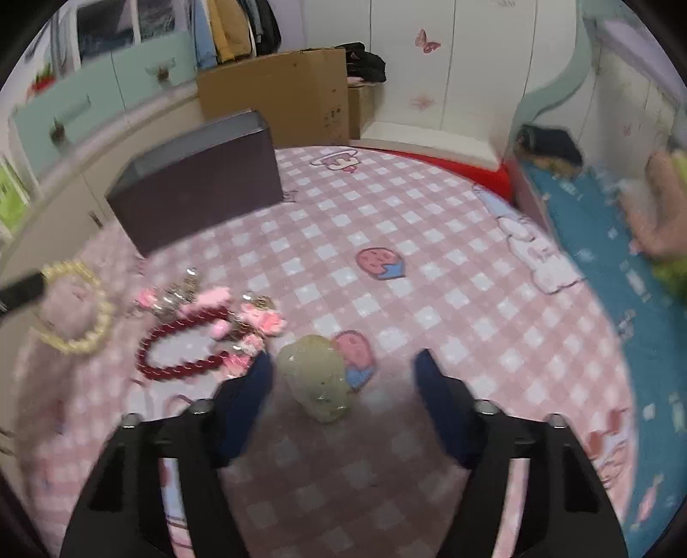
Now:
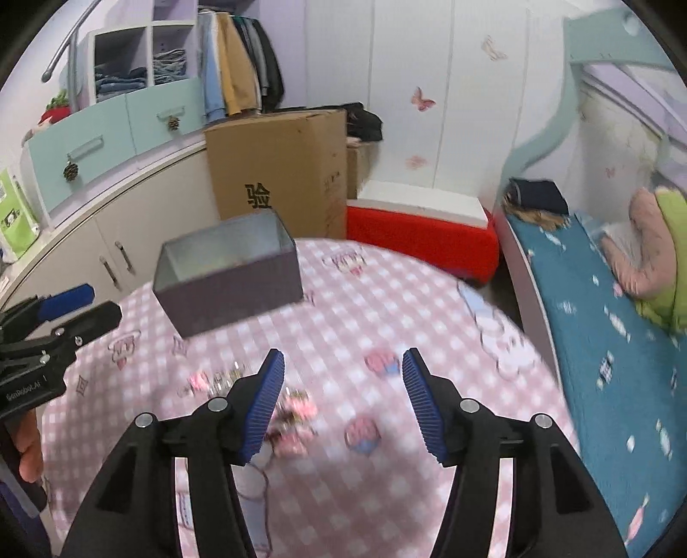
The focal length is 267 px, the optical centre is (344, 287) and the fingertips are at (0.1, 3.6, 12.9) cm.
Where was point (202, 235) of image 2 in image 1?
[175, 142]
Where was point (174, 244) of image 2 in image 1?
[144, 156]
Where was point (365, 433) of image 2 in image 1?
[353, 357]
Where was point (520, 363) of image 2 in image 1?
[560, 279]
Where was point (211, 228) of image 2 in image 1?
[185, 135]
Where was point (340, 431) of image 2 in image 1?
[317, 353]
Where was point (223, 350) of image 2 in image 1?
[182, 261]
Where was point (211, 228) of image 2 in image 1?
[185, 134]
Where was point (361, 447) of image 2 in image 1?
[347, 379]
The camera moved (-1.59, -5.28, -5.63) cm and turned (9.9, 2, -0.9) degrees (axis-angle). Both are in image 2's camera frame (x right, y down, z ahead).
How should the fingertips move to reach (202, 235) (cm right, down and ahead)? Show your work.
In image 1: (175, 142)
Lens distortion: too large to triangulate
Estimated depth ≈ 27.4 cm
Right of the camera ≈ -16.5 cm
Down from the camera ≈ -6.1 cm
Offset = (right, down, depth) − fingertips = (-16.5, -6.1, 27.4) − (0.1, 3.6, 12.9) = (-16.6, -9.7, 14.5) cm
Would the fingertips close on that exact spot? no
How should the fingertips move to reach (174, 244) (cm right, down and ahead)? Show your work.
In image 1: (144, 156)
Lens distortion: too large to triangulate
Estimated depth ≈ 26.2 cm
Right of the camera ≈ -19.8 cm
Down from the camera ≈ -5.0 cm
Offset = (right, down, depth) − fingertips = (-19.8, -5.0, 26.2) − (0.1, 3.6, 12.9) = (-19.9, -8.6, 13.3) cm
Would the fingertips close on that exact spot? no
